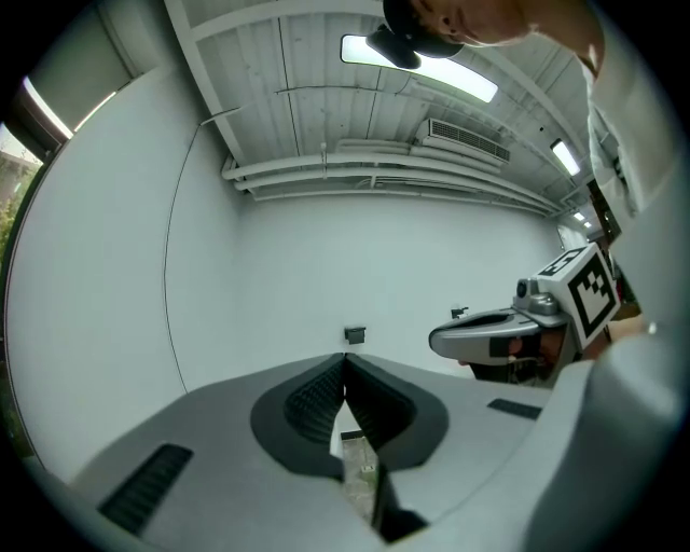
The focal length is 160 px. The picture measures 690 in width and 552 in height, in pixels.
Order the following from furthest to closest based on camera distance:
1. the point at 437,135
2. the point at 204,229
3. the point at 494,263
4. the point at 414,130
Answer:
the point at 494,263 > the point at 414,130 > the point at 437,135 > the point at 204,229

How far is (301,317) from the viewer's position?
142.1cm

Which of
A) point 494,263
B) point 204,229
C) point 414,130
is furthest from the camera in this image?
point 494,263

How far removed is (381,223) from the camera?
67.45 inches

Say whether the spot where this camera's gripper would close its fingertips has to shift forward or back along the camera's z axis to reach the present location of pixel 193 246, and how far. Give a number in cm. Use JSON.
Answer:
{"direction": "forward", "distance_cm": 79.4}

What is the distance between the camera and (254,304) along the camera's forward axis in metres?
1.418

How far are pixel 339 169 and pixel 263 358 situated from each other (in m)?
1.927

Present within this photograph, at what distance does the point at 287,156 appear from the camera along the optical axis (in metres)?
1.548

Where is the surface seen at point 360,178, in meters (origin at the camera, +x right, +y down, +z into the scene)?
(0.202, -1.188, 1.828)

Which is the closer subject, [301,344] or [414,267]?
[301,344]

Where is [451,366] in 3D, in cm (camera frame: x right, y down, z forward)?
(111.3, 95.4, 138.3)

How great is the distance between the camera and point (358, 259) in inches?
62.66

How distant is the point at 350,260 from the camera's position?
1.583m

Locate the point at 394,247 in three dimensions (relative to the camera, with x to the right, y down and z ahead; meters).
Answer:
(0.522, -0.286, 1.650)

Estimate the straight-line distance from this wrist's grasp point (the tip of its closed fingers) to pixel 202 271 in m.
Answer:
1.384

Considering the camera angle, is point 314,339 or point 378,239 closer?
point 314,339

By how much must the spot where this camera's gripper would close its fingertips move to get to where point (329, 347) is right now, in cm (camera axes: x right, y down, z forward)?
(-14.0, 59.9, 126.2)

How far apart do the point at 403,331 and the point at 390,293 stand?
0.384 metres

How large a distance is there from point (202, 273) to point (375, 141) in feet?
6.544

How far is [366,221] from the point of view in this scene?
67.24 inches

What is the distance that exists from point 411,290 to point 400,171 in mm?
1233

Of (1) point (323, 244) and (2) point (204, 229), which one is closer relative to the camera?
(2) point (204, 229)

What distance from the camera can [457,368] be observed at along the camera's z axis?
137.8cm

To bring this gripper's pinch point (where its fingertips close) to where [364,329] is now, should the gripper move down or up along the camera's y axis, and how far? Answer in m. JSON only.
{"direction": "down", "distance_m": 0.412}

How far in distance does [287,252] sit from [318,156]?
94.8 cm

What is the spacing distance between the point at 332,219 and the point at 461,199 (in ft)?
5.920

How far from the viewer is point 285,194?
1.639 meters
